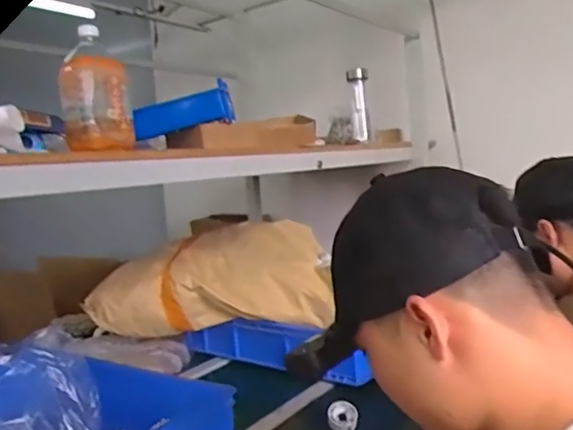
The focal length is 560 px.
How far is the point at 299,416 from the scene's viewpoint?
1.095 meters

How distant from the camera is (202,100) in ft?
3.644

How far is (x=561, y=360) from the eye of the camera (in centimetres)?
44.6

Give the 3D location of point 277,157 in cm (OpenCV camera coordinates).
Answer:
(-1.9, -11.5, 111.7)

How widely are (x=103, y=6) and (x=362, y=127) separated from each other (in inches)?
39.29

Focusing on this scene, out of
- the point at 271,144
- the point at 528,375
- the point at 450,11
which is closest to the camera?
the point at 528,375

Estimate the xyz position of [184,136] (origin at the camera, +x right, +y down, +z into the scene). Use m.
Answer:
(-0.208, -0.160, 1.137)

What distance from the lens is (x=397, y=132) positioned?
1812 mm

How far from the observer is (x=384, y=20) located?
5.300 feet

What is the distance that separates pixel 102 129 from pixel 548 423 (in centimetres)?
70.8

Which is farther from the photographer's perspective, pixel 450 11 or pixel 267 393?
pixel 267 393

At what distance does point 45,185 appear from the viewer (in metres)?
0.733

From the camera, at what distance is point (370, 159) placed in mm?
1477

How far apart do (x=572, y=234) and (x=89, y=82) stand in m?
0.840

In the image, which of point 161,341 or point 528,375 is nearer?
point 528,375

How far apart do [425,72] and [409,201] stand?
1334mm

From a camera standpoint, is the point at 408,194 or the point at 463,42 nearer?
the point at 408,194

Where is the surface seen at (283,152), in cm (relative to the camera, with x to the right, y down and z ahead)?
(-0.6, -13.0, 116.7)

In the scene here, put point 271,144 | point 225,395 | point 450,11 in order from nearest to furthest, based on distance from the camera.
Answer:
1. point 225,395
2. point 271,144
3. point 450,11

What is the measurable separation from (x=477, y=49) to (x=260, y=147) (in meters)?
0.564

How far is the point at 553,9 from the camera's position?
129.9 cm

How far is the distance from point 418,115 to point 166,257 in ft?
2.860

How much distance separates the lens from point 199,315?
142.4cm
